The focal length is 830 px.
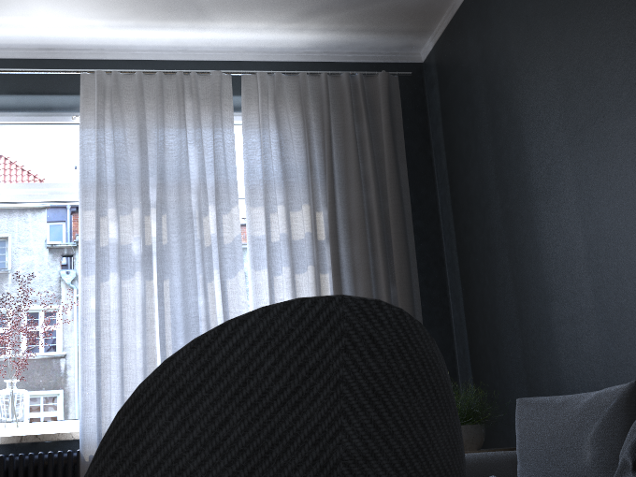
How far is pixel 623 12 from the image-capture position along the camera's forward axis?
3.00 meters

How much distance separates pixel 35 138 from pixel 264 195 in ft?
4.71

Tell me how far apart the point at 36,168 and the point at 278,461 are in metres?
4.29

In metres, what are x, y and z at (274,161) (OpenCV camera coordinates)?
(-0.24, -0.43, 4.65)

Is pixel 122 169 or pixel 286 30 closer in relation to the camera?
pixel 122 169

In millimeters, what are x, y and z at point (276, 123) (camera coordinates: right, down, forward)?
(-237, -649, 4703)

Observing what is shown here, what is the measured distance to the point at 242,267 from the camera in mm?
4456

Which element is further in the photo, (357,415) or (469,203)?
(469,203)

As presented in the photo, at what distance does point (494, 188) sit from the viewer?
13.6 ft

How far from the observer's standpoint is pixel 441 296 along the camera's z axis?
15.8 feet

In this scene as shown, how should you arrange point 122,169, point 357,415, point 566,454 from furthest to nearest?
point 122,169 → point 566,454 → point 357,415

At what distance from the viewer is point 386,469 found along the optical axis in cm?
90

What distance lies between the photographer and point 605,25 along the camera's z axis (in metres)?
3.12

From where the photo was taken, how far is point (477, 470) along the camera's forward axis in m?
3.19

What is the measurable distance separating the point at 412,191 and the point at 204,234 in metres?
1.31

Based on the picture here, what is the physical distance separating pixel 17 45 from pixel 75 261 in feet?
4.16

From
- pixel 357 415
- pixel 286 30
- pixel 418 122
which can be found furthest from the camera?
pixel 418 122

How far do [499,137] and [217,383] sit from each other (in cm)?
344

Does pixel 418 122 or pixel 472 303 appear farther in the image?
pixel 418 122

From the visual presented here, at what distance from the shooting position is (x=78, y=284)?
465 centimetres

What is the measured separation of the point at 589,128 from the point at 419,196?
5.77 ft

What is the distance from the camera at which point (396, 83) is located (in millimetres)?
4907

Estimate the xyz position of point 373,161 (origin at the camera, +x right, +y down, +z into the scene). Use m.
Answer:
(0.31, -0.44, 4.70)
